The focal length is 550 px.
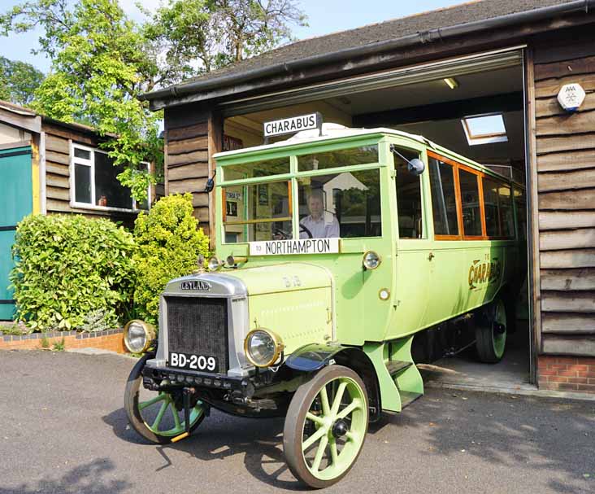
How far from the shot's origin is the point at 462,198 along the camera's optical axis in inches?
249

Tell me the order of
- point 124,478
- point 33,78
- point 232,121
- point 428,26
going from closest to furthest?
point 124,478, point 428,26, point 232,121, point 33,78

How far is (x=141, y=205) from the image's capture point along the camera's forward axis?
43.8 feet

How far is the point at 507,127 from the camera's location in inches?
478

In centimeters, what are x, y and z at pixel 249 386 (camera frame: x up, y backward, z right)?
(-98, -385, -33)

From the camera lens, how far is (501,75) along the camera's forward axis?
357 inches

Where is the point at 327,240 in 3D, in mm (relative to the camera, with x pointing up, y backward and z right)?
(58, -4891, 270)

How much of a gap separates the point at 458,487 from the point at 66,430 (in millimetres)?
3442

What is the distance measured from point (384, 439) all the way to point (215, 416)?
178 cm

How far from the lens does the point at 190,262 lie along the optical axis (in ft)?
26.9

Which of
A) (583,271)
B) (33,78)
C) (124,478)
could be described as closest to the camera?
(124,478)

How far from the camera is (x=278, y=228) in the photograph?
5219mm

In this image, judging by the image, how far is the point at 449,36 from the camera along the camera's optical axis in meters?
6.50

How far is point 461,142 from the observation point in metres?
13.5

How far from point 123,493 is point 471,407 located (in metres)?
3.66

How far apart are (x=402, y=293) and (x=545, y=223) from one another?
2.50 meters

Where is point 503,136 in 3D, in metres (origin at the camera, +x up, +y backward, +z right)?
(2.57, -12.82, 4.79)

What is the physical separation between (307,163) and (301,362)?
1.93m

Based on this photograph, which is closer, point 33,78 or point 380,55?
point 380,55

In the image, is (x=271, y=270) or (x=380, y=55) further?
(x=380, y=55)

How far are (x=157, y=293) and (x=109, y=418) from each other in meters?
2.92

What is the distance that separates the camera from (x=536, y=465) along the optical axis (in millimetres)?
4203

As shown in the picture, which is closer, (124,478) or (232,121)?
(124,478)
